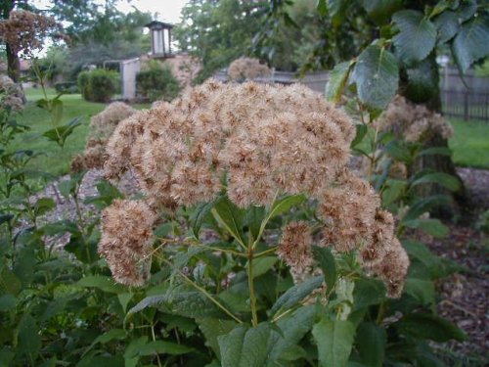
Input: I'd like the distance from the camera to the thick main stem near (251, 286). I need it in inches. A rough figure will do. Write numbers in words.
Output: Twenty-two inches.
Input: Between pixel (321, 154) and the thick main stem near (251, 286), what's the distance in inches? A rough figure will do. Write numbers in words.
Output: Four inches.
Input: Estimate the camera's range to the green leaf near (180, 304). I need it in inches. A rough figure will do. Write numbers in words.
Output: Twenty-two inches.
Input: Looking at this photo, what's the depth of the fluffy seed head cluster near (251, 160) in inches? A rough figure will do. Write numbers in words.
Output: Nineteen inches.
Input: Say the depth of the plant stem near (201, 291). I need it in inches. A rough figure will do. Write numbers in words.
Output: Twenty-three inches.
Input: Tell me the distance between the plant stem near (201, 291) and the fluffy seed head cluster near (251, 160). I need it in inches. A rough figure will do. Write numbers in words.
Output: Five inches.
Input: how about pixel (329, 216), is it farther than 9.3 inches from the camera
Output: Yes.
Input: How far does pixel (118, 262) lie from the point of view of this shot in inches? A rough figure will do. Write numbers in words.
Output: Twenty-one inches.
